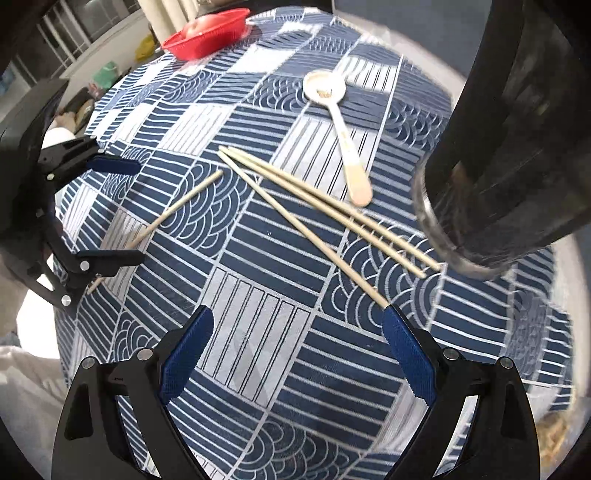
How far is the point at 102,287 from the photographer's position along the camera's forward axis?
16.7cm

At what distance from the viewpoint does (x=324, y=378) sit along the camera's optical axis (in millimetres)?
124

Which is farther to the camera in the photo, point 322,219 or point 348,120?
point 348,120

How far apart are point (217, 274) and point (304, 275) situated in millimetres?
61

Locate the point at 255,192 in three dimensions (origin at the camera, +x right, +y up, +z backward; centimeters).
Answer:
(-3.0, 4.0, -16.8)

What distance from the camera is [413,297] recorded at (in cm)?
13.0

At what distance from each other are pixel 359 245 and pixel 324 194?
0.142 ft

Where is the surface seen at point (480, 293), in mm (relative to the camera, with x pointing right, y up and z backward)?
(134, -35, -121)

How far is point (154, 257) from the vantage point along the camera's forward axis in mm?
166

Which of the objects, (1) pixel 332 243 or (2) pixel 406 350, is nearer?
(2) pixel 406 350

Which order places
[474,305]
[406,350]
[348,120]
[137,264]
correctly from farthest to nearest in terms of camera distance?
[348,120]
[137,264]
[474,305]
[406,350]

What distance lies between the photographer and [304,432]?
0.11 metres

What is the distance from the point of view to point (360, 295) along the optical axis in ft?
0.45

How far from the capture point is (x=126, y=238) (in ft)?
0.58

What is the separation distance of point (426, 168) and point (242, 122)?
171 mm

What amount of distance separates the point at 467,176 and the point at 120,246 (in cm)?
27.6

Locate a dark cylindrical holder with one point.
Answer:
[517, 148]

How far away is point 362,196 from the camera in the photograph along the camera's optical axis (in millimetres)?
149

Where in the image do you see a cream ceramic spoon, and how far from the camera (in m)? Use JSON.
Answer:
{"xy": [342, 129], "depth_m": 0.168}
